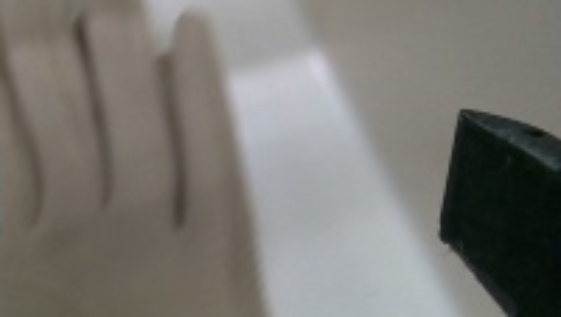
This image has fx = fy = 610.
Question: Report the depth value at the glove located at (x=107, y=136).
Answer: 23.4 cm

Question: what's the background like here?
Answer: plain pale surfaces, white and greyish beige

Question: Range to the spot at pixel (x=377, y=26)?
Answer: 24.4 cm

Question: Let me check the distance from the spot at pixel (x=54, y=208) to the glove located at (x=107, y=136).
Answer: 3.5 cm

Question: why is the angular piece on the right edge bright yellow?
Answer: it's not yellow, it's black or very dark.

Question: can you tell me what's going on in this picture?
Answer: it's a blurry close-up with a beige, hand-shaped thing on the left, its fingers pointing up. a pale white strip runs down the middle next to a plain greyish-beige area. a dark, angular piece, probably part of the gripper, pokes in from the right.

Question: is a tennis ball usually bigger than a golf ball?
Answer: yep, a tennis ball is quite a bit bigger than a golf ball.

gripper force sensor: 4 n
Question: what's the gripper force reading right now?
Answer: 4 n

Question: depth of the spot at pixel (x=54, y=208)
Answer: 22.5 cm

